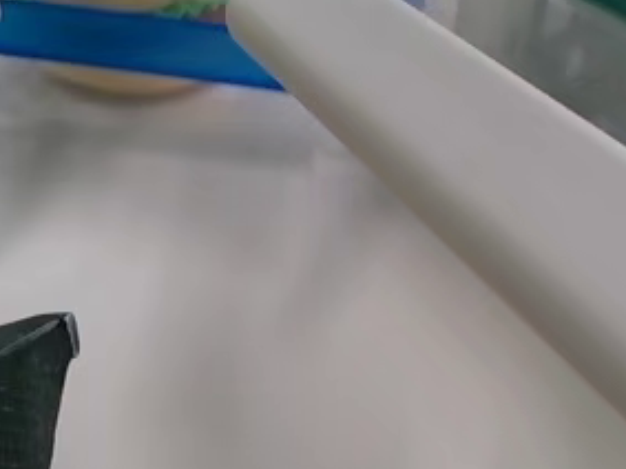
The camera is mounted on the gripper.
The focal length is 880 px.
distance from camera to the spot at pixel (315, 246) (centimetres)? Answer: 30.8 centimetres.
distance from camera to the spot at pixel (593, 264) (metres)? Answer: 0.092 metres.
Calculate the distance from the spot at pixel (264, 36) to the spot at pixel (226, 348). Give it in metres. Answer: 0.135 metres.
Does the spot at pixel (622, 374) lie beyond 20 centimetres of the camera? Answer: No.
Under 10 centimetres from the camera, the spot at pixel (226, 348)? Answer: No.
